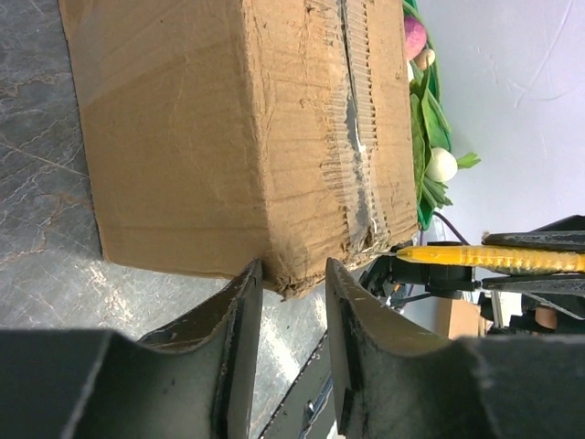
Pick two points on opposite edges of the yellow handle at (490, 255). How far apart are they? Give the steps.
Actual span ~ 1.0 cm
Edges: (490, 269), (491, 246)
Span in the image = sqrt((491 - 490)**2 + (269 - 246)**2) = 23 px
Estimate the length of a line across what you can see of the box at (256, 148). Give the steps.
Actual span ~ 22.2 cm
Edges: (85, 148), (410, 148)
Span in the image = 410 - 85 = 325 px
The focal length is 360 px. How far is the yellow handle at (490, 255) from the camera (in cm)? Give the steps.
Depth = focal length * actual span / span in the image = 360 * 1.0 / 23 = 15.7 cm
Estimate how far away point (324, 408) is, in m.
0.47
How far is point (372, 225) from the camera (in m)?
0.20
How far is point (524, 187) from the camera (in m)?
0.73
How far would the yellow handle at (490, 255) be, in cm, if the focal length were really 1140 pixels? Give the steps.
Depth = focal length * actual span / span in the image = 1140 * 1.0 / 23 = 49.6 cm
